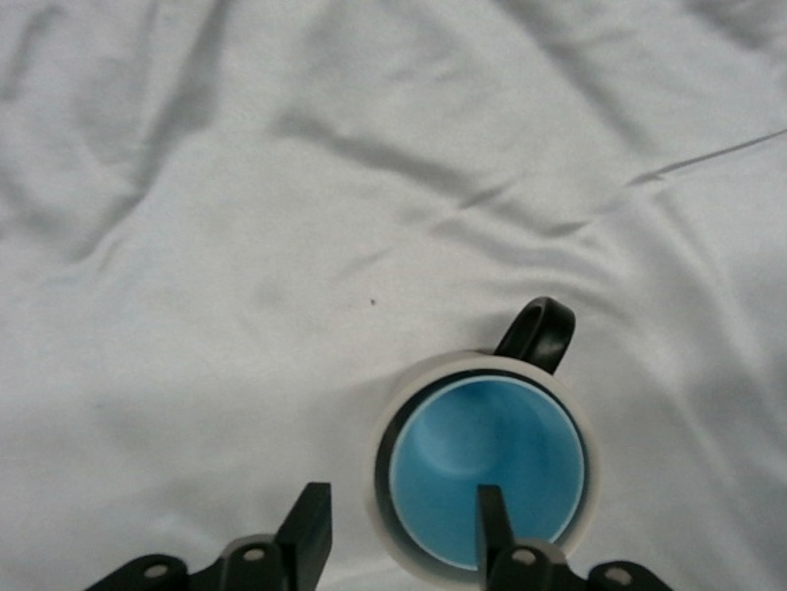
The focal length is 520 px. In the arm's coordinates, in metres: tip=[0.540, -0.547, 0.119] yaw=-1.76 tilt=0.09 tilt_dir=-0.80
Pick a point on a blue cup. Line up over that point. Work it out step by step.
Blue cup: pixel (484, 458)
Spot straight below the gripper: (403, 482)
Offset right in the image ~ 0.041 m
Offset up in the image ~ -0.005 m, ignoring height (the point only appears above the landing spot because of the viewpoint)
Image right, in the arm's axes = (cos(yaw), sin(yaw)) = (cos(-1.76), sin(-1.76)) = (-0.188, -0.982)
Image up, in the arm's axes = (-sin(yaw), cos(yaw)) = (0.982, -0.188)
Move = offset right * image right + offset up * image up = 0.041 * (-0.188, -0.982) + (-0.005) * (0.982, -0.188) = (-0.013, -0.039) m
Target = tip + move = (0.540, -0.547) + (-0.013, -0.039) = (0.527, -0.586) m
Length of the move = sqrt((-0.013)**2 + (-0.039)**2) = 0.041 m
Already lined up (within 0.02 m)? 0.041 >= 0.02, so no
